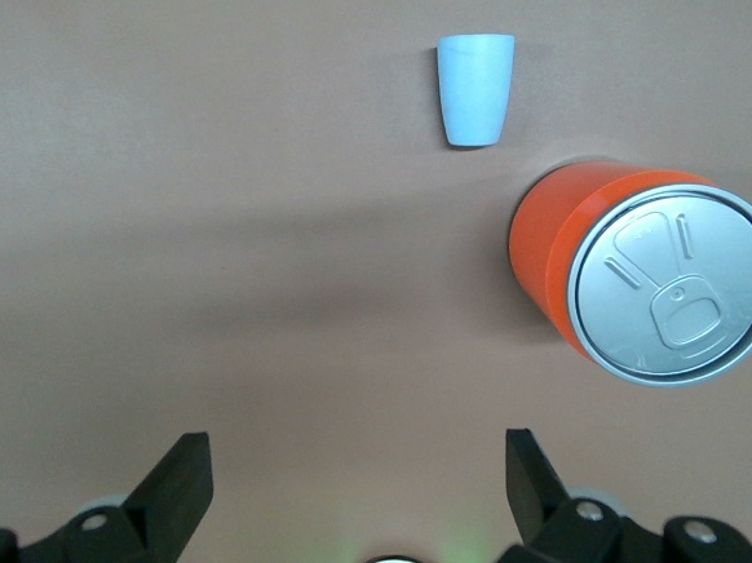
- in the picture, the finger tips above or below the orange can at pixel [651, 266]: below
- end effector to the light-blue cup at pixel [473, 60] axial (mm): 344
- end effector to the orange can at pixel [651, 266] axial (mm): 221
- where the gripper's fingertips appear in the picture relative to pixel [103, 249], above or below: below
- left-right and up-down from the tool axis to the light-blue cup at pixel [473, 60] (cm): 9.3 to the right / 21.0 up
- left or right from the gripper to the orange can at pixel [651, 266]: right
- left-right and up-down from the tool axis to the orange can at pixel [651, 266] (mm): 213 to the right / 25 up
